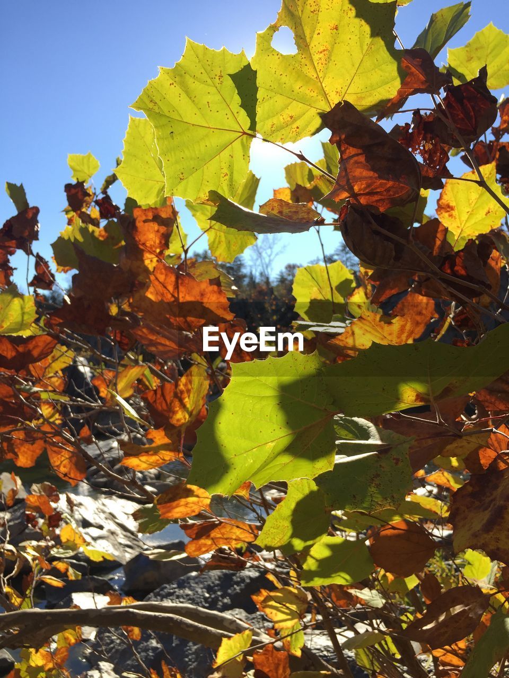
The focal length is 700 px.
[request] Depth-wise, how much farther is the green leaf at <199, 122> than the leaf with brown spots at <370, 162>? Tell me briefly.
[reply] 9.0 cm behind.
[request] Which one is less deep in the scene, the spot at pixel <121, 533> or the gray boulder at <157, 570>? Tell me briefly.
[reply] It's the gray boulder at <157, 570>.
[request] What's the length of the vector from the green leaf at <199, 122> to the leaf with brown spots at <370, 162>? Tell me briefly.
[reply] Straight line: 17.7 cm.
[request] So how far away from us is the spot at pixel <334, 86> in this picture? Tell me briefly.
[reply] Its depth is about 58.3 cm.
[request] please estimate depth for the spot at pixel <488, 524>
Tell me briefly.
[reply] 52.6 cm from the camera.
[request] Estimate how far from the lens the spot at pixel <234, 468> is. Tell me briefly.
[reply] Approximately 48.6 cm.
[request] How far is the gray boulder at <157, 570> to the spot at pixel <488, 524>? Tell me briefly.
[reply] They're about 399.0 cm apart.
